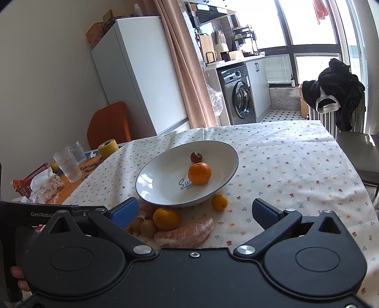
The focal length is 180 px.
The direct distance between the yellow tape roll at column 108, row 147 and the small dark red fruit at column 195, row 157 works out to 0.400m.
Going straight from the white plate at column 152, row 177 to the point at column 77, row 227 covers 0.308m.
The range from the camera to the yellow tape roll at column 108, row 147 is 0.617m.
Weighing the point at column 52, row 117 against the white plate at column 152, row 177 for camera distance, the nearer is the white plate at column 152, row 177.
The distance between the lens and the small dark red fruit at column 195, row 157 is 0.395m.
